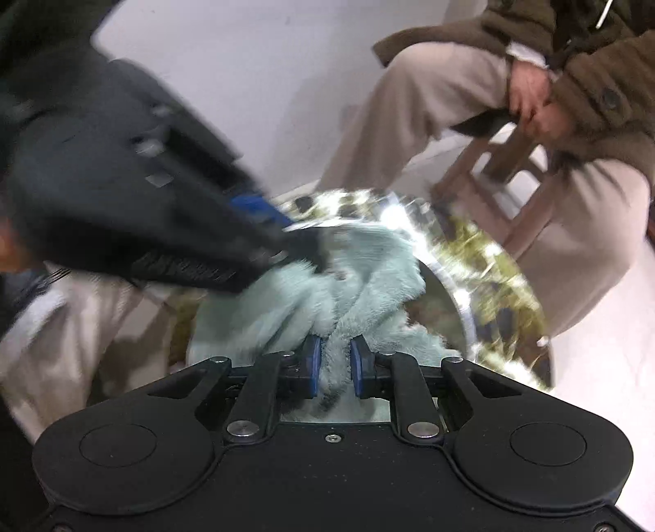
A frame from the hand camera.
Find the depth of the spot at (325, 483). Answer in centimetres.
Maybe 4.2 centimetres.
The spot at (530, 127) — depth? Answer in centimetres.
Its depth is about 43.8 centimetres.
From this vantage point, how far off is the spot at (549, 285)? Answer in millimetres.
It's roughly 405 millimetres from the lens.
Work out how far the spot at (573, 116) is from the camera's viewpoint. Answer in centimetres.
About 35.3 centimetres.
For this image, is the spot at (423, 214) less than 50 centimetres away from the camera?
yes
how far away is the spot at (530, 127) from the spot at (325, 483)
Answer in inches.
Around 24.2 inches.
